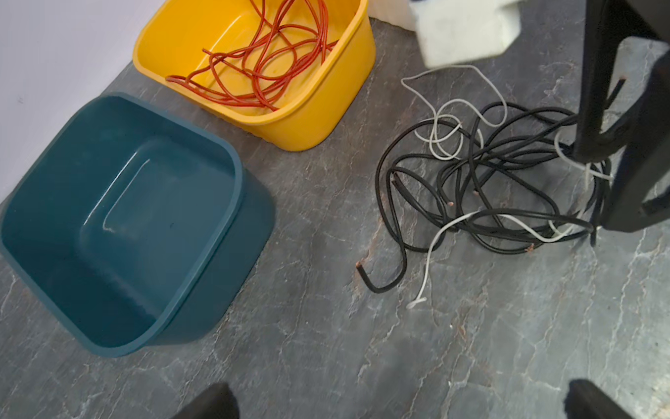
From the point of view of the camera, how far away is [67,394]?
34.5 cm

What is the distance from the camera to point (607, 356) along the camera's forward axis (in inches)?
7.04

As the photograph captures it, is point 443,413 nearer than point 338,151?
Yes

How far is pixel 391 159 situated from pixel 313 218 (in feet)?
0.28

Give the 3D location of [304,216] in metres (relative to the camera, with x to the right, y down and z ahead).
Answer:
(-0.024, 0.006, 0.309)

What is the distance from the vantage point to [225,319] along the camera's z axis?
0.30 m

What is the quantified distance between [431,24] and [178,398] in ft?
1.04

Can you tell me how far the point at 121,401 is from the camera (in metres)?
0.32

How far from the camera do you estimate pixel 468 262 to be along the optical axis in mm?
234

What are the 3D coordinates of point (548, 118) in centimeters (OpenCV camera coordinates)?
(17.1, -6.9, 24.4)

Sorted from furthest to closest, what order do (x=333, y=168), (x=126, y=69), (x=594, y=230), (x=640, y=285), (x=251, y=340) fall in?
(x=126, y=69) > (x=333, y=168) > (x=251, y=340) > (x=594, y=230) > (x=640, y=285)

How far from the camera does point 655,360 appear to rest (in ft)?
0.55

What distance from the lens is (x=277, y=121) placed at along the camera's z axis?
275 millimetres

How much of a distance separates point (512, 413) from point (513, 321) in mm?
52

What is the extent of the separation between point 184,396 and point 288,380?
0.306 ft

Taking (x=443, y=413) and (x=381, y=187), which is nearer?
(x=443, y=413)

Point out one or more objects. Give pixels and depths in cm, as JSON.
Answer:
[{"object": "teal bin", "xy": [220, 290], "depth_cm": 28.0}, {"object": "yellow bin", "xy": [323, 115], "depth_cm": 30.0}]

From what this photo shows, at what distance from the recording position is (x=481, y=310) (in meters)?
0.22
